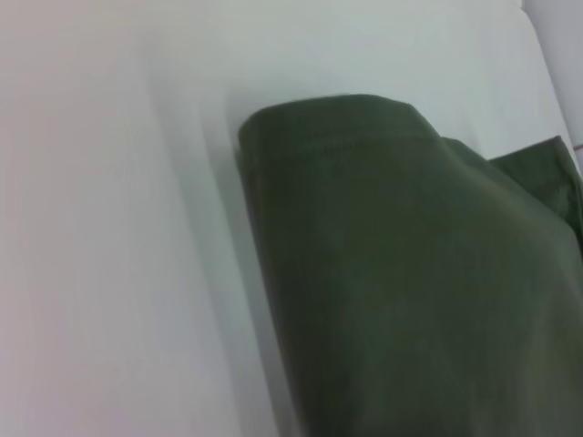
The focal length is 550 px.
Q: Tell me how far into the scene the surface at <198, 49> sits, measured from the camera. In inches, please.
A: Roughly 8.7 in from the viewpoint.
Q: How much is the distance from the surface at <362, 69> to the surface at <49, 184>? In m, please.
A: Estimated: 0.210 m.
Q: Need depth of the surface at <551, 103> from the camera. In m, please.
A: It's about 0.649 m away.
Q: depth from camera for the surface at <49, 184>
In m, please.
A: Approximately 0.162 m.
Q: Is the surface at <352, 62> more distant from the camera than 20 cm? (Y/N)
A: Y
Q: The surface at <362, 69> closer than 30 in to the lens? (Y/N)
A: Y
